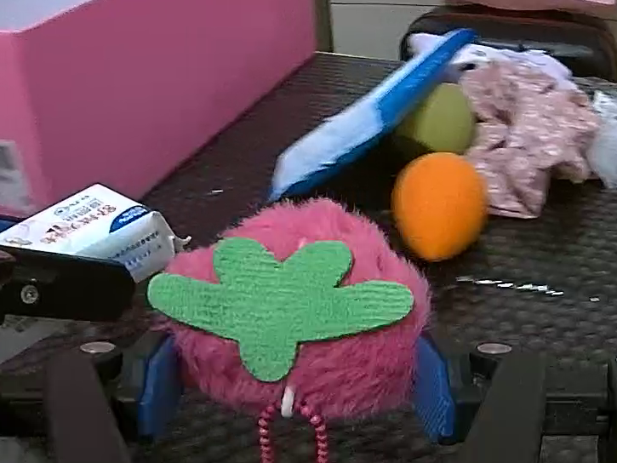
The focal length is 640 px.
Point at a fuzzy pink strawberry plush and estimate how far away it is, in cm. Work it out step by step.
Pixel: (293, 313)
Opposite edges: (216, 402), (413, 264)
Span in pixels = √((413 - 216)² + (402 - 264)²) = 241 px
True span ≈ 5.0 cm
Depth = focal length × true span / span in pixels = 640 × 5.0 / 241 = 13.3 cm
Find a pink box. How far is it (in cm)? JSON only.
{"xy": [80, 67], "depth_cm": 27.5}
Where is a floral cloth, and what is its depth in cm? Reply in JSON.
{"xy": [530, 117], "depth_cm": 28.0}
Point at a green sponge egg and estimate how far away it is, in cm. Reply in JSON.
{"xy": [437, 117], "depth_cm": 30.6}
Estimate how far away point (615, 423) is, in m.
0.073
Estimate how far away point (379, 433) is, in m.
0.187
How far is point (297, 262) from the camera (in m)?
0.128
